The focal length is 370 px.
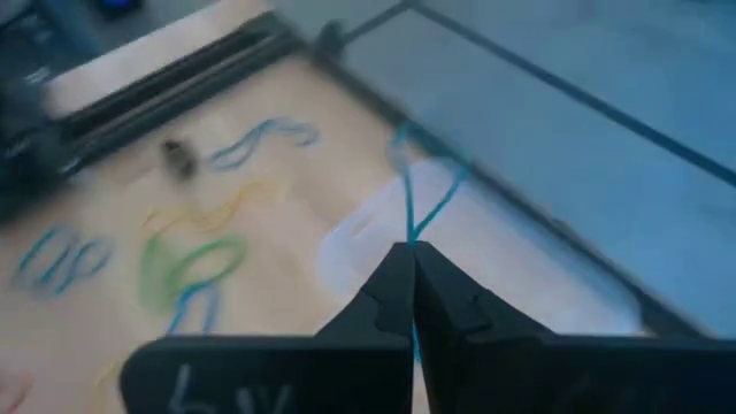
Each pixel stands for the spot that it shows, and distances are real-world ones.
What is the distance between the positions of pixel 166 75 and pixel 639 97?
1.71 metres

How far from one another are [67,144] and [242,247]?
9.70 inches

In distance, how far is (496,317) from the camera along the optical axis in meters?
0.07

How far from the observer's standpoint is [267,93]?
0.48m

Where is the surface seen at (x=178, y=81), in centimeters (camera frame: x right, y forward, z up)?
(-24.2, 48.0, 16.2)

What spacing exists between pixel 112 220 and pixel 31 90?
0.18 metres

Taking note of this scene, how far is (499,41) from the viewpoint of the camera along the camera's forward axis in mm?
1671

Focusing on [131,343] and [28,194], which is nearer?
[131,343]

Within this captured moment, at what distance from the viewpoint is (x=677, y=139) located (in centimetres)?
135.6

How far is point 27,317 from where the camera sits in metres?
0.34

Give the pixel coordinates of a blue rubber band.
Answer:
(411, 212)

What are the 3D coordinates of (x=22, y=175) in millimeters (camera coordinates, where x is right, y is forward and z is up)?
(-359, 387, 32)

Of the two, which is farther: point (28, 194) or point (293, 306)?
point (28, 194)

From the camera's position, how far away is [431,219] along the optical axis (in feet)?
1.25

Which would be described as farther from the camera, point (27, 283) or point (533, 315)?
point (27, 283)

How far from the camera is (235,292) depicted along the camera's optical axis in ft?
1.14

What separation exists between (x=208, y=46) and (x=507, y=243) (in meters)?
0.45

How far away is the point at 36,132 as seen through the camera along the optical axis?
15.16 inches
